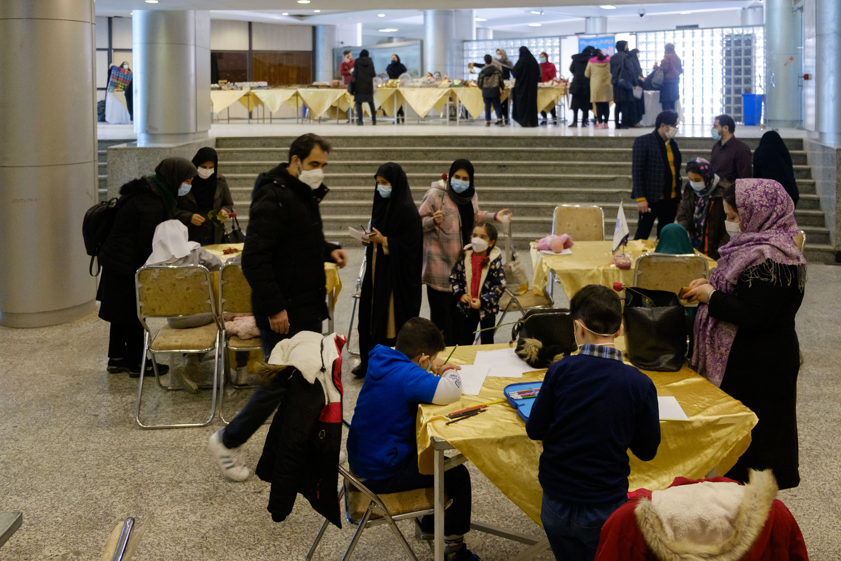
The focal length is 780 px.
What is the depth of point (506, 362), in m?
3.021
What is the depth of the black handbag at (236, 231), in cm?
580.5
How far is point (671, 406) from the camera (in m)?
2.555
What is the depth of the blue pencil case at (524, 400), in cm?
259.8
